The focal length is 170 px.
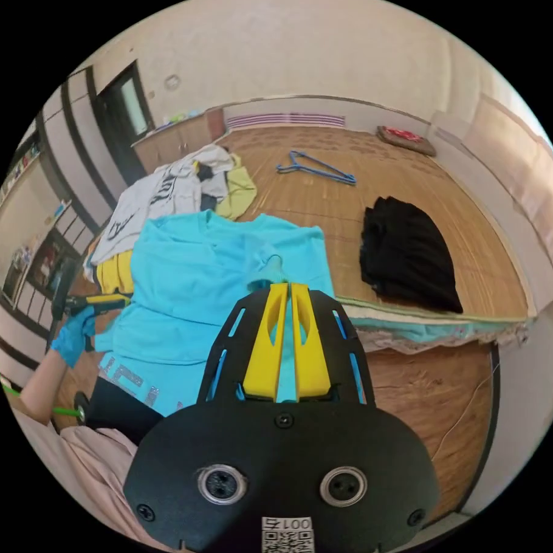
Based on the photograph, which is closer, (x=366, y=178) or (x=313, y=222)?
(x=313, y=222)

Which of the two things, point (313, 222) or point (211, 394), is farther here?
point (313, 222)

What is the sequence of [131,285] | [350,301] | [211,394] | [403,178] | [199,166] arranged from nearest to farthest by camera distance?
[211,394] < [350,301] < [131,285] < [199,166] < [403,178]

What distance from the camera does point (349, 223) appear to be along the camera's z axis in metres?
0.452

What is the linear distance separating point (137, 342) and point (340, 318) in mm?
367

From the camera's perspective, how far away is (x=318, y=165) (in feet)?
2.283

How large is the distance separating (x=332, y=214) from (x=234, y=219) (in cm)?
29.3

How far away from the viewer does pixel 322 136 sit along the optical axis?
3.593 feet

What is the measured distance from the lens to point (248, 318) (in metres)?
0.087

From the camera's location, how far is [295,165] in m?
0.653

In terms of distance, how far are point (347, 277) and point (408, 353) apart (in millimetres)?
434

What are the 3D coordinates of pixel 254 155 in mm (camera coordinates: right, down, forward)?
(-133, -703, 854)

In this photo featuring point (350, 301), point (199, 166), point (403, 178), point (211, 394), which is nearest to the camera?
point (211, 394)

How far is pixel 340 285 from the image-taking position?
34.2 centimetres

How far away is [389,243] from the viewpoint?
12.05 inches

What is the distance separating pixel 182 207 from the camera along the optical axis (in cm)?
47.6

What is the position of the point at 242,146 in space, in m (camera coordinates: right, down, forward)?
(-0.254, -0.964, 1.045)

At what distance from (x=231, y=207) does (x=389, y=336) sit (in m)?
0.586

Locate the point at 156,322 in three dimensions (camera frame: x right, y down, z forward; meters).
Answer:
(-0.260, 0.095, 0.307)

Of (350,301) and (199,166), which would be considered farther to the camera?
(199,166)

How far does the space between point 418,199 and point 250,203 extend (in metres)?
0.706

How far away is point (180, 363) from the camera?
0.832ft

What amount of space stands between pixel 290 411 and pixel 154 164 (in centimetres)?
253.7
